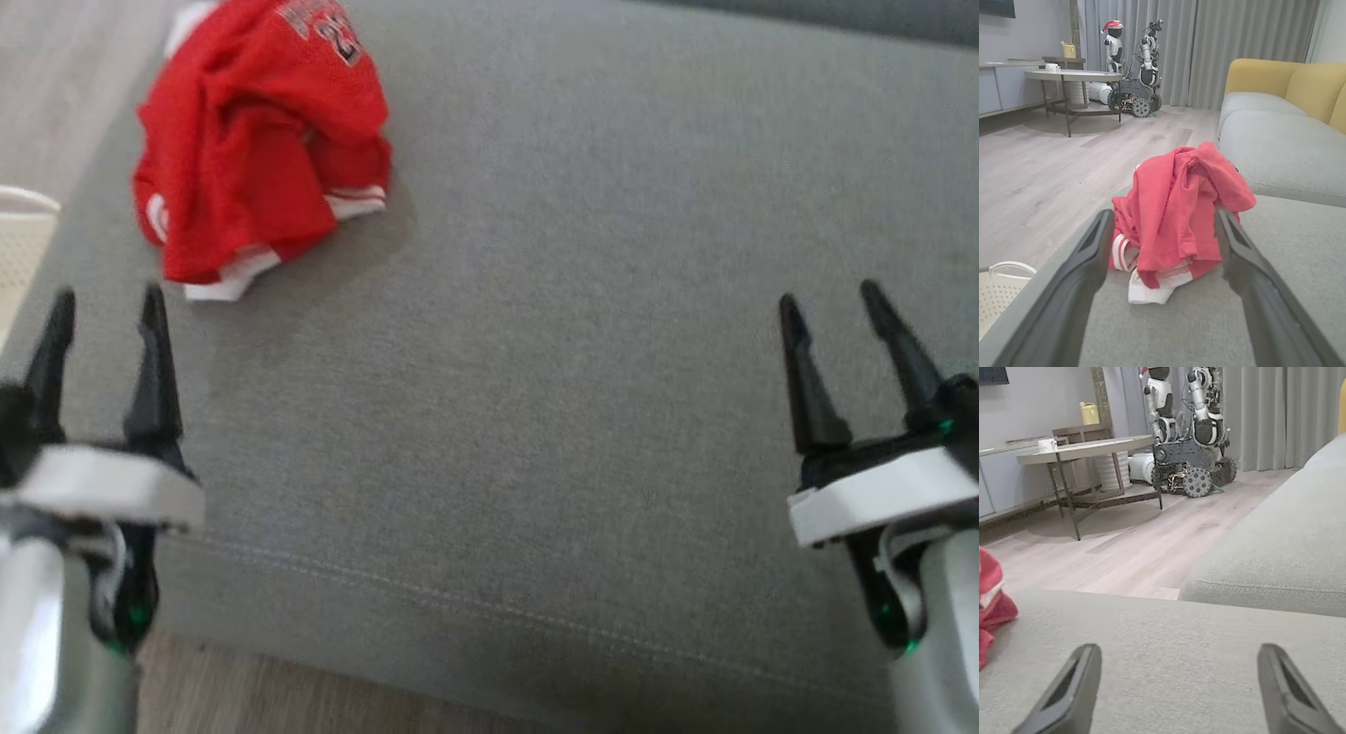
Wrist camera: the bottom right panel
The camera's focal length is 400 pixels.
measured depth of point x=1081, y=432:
3.04 m
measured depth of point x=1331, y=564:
0.57 m
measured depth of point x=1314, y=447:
3.51 m
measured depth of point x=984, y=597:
0.40 m
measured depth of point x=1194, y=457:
3.09 m
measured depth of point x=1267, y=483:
3.11 m
